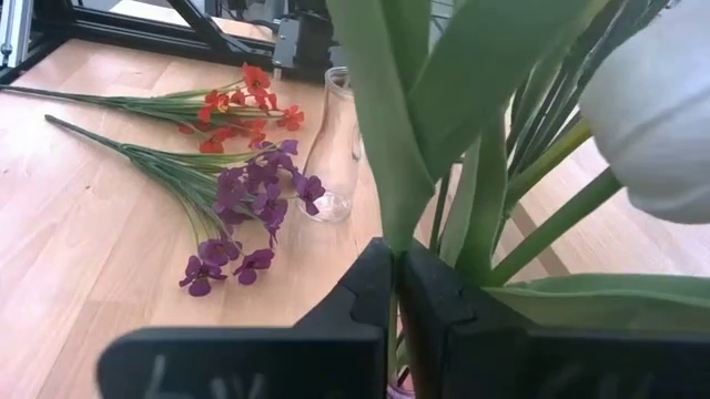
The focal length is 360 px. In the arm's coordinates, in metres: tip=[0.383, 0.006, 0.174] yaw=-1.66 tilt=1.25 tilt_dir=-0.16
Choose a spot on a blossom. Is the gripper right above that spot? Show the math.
Blossom: pixel (201, 272)
Where the gripper would land: (388, 257)
Gap right in the image: about -0.098 m
Gap up in the image: about 0.108 m (measured parallel to the ground, though from here the point appears below the landing spot)
Image right, in the arm's axes = (cos(yaw), sin(yaw)) = (cos(-1.66), sin(-1.66)) = (-0.089, -0.996)
Image up, in the arm's axes = (-sin(yaw), cos(yaw)) = (0.996, -0.089)
Move = gap right * image right + gap up * image up = -0.098 * (-0.089, -0.996) + 0.108 * (0.996, -0.089) = (0.116, 0.088) m
Target = tip + move = (0.383, 0.006) + (0.116, 0.088) = (0.499, 0.094) m
Length of the move = sqrt(0.116^2 + 0.088^2) = 0.146 m
Lined up (within 0.02 m)? 0.146 >= 0.02, so no
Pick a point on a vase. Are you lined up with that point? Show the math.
Vase: pixel (336, 150)
Where the gripper would land: (388, 257)
Gap right in the image: about -0.006 m
Gap up in the image: about 0.214 m
Image right, in the arm's axes = (cos(yaw), sin(yaw)) = (cos(-1.66), sin(-1.66)) = (-0.089, -0.996)
Image up, in the arm's axes = (-sin(yaw), cos(yaw)) = (0.996, -0.089)
Move = gap right * image right + gap up * image up = -0.006 * (-0.089, -0.996) + 0.214 * (0.996, -0.089) = (0.214, -0.013) m
Target = tip + move = (0.383, 0.006) + (0.214, -0.013) = (0.597, -0.007) m
Length of the move = sqrt(0.214^2 + (-0.013)^2) = 0.214 m
Lined up (within 0.02 m)? 0.214 >= 0.02, so no
